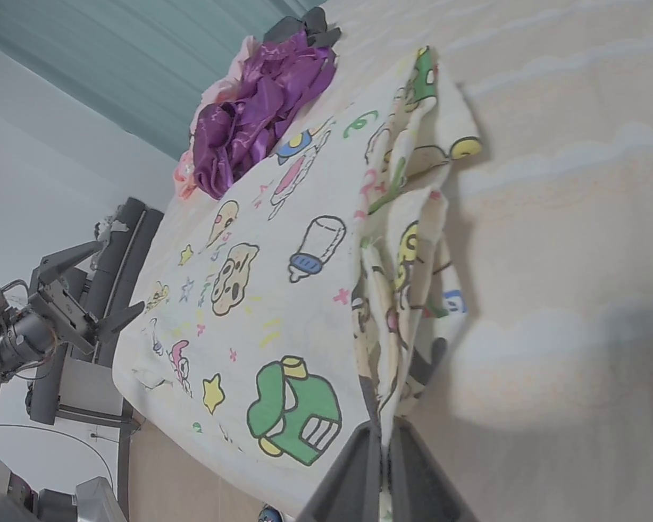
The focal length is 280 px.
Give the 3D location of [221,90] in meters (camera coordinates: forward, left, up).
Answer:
(0.419, 0.183, 0.283)

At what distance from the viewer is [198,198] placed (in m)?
0.50

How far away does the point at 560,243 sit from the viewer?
80 millimetres

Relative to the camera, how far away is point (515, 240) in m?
0.09

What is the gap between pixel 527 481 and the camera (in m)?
0.06

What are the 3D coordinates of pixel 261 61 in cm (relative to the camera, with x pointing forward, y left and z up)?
(35.9, 10.5, 28.9)

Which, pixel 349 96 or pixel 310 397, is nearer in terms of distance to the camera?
pixel 310 397

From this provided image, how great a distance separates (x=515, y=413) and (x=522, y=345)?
2.4 cm

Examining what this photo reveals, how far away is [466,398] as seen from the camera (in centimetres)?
8.3

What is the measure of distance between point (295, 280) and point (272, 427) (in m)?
0.07

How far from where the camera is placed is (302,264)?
0.418 feet

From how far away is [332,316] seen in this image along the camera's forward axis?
10.8cm

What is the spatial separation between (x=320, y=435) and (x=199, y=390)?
8.4 centimetres

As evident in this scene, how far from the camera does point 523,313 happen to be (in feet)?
0.27

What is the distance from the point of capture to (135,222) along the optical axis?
73.87 inches

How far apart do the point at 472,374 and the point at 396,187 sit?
0.08m

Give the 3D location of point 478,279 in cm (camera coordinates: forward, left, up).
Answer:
(9.8, -6.0, -0.7)

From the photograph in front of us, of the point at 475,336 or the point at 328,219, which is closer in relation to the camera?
the point at 475,336

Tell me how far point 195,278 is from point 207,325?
55 millimetres

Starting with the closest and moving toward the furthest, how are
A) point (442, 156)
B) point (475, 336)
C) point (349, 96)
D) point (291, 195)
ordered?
point (475, 336) → point (442, 156) → point (291, 195) → point (349, 96)

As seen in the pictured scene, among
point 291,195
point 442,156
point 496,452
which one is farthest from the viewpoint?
point 291,195

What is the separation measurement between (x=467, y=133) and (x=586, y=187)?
5.5 centimetres

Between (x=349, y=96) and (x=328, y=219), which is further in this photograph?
(x=349, y=96)
